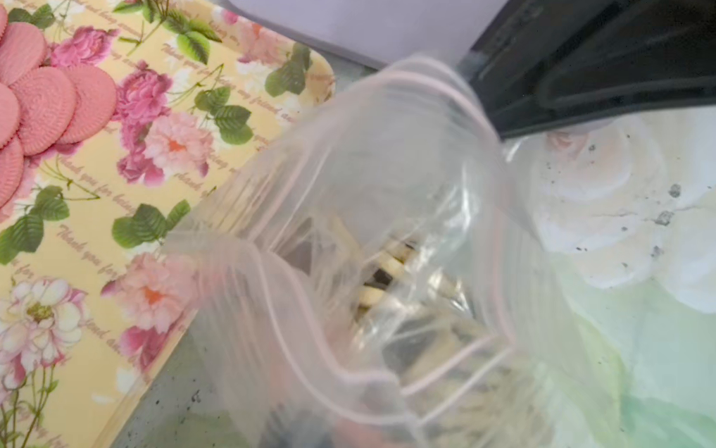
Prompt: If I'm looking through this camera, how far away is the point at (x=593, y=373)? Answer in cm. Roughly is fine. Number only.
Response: 20

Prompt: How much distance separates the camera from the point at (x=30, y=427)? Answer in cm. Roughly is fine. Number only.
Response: 17

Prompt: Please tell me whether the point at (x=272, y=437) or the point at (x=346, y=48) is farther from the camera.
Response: point at (x=346, y=48)

